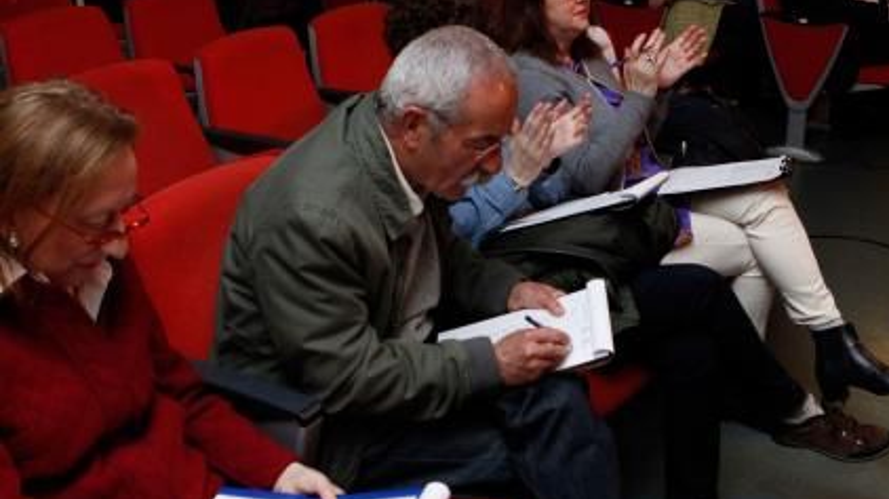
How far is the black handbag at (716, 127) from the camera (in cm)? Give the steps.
Endpoints: (655, 138), (759, 137)
Real span ~ 28.8 cm
Apparent span = sqrt((759 - 655)**2 + (138 - 137)**2) = 104 px
Focal length ~ 1100 px
Depth = focal length * real span / apparent span = 1100 * 28.8 / 104 = 304.6 cm
